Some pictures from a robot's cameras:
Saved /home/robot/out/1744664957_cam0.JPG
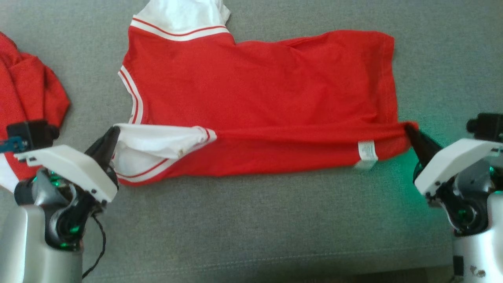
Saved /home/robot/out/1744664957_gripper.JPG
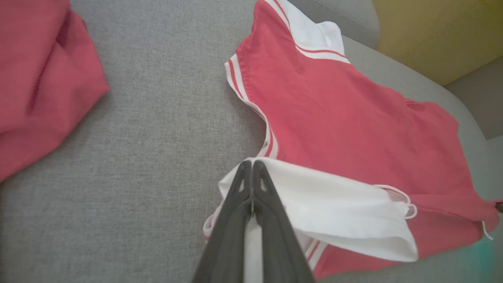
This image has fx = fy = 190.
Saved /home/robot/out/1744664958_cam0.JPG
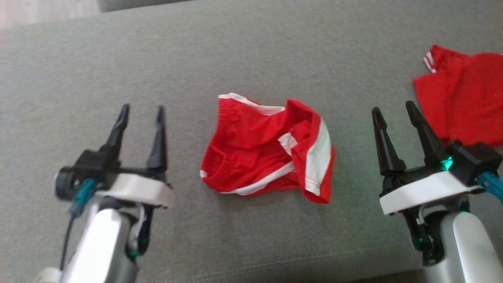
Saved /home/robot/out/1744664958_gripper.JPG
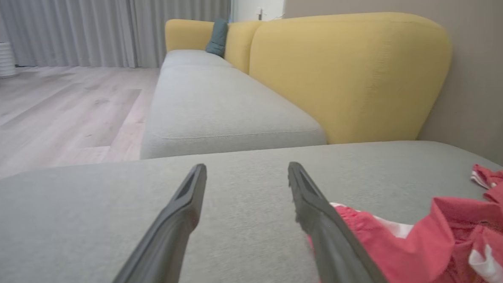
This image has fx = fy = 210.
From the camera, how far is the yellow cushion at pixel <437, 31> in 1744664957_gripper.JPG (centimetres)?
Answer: Maybe 47.7 centimetres.
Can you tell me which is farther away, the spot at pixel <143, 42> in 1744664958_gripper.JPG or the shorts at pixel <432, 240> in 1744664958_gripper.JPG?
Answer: Looks like the spot at pixel <143, 42> in 1744664958_gripper.JPG.
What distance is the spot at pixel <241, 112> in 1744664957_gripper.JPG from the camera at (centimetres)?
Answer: Somewhere near 17.6 centimetres.
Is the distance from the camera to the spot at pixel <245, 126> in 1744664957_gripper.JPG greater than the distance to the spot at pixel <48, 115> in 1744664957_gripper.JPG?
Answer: Yes
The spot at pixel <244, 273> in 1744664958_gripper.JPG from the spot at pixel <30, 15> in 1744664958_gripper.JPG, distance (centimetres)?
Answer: About 421.3 centimetres apart.
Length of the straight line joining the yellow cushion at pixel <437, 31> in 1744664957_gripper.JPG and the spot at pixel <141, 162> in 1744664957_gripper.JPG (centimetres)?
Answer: They're about 73.7 centimetres apart.
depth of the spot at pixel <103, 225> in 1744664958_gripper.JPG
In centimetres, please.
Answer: It's roughly 22.5 centimetres from the lens.
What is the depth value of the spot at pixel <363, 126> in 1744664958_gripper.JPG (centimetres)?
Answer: Close to 64.5 centimetres.
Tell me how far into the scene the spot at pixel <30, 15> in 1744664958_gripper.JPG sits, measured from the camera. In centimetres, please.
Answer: 258.2 centimetres.
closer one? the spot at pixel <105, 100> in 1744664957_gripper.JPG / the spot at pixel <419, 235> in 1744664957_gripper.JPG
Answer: Pretty sure it's the spot at pixel <105, 100> in 1744664957_gripper.JPG.
